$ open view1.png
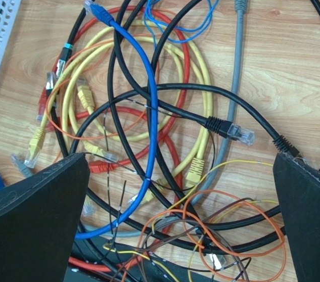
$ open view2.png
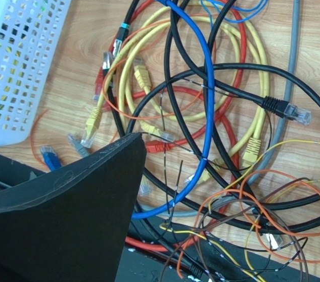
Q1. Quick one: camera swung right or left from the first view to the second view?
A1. left

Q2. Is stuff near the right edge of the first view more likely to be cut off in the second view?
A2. yes

